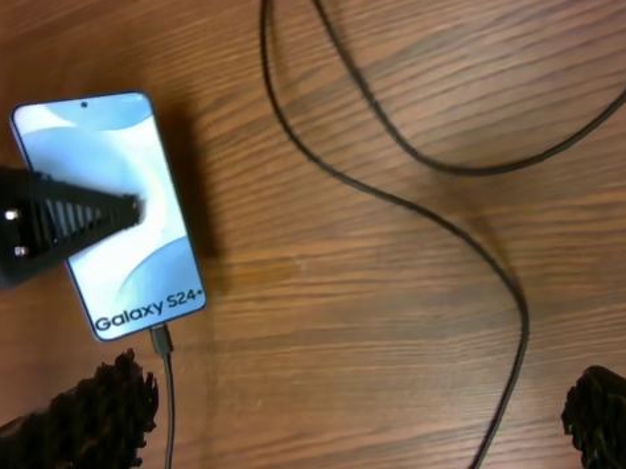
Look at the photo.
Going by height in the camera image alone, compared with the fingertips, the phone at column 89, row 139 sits higher.
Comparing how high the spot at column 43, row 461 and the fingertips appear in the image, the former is lower.
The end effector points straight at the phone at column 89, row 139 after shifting 176 mm to the left and 13 mm up.
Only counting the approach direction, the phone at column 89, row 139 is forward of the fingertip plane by 190 mm.
